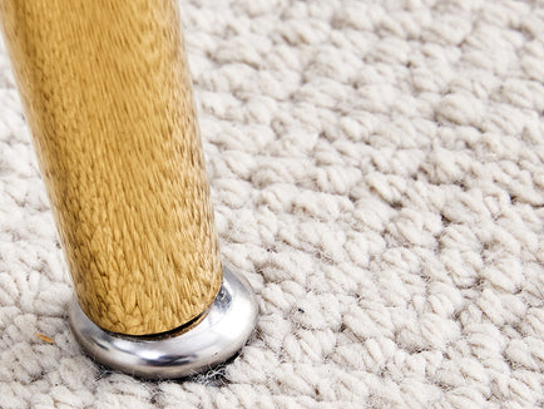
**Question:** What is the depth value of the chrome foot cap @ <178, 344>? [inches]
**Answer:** I'd estimate 12.6 inches.

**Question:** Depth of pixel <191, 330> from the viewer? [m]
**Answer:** It's 0.320 meters away.

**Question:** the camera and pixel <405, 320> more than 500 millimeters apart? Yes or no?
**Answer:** No

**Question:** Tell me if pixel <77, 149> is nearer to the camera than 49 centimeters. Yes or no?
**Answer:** Yes

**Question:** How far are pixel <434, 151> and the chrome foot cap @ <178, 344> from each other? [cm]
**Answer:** 5.8 centimeters or so.

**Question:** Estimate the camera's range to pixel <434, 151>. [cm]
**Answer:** Looks like 34.9 centimeters.

